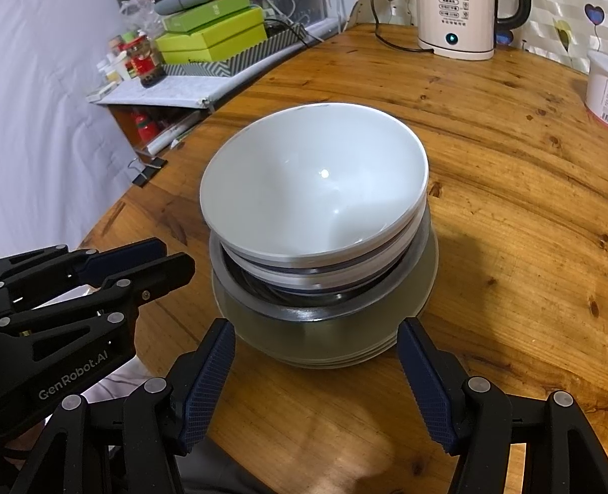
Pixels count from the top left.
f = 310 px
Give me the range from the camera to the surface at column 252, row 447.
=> 16.2 cm.
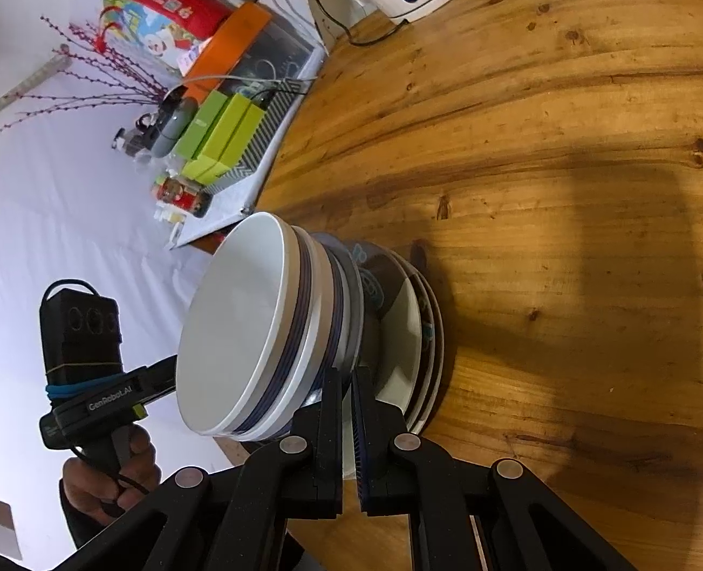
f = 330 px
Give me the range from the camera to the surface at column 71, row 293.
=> 18.3 cm.
